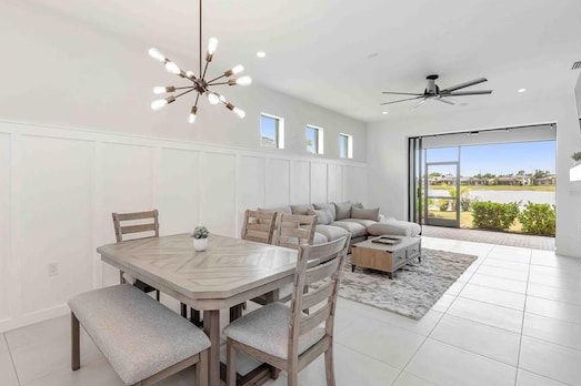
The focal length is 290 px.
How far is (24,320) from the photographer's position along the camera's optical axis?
2.69 metres

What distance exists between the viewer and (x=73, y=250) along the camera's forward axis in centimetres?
296

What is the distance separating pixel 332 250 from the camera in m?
1.64

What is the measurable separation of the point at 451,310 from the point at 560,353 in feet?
2.86

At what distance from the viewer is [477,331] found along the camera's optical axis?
2729 millimetres

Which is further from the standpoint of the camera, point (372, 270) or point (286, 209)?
point (286, 209)

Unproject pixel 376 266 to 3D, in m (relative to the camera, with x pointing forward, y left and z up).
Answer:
(4.11, -1.17, -1.01)

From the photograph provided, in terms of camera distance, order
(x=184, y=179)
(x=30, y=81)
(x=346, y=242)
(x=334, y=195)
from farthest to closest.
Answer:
(x=334, y=195) > (x=184, y=179) > (x=30, y=81) > (x=346, y=242)

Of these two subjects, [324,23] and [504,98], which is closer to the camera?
[324,23]

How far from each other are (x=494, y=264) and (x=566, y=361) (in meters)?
2.81

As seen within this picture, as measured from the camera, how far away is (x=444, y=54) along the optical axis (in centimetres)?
370

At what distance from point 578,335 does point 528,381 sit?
107cm

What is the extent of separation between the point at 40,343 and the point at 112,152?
1.86 m

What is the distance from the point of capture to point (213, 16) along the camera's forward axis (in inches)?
110

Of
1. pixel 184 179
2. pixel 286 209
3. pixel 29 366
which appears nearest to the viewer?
pixel 29 366

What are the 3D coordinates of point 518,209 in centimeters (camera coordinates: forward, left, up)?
(814, -619, -42)

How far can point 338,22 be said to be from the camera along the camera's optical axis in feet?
9.60

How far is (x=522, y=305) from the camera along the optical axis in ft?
10.8

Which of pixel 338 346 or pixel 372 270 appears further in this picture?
pixel 372 270

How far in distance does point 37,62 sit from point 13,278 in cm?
202

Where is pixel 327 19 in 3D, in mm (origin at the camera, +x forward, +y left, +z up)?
(2866, -364, 1745)

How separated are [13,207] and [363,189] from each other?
7.05 m

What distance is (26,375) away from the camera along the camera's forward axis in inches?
80.0
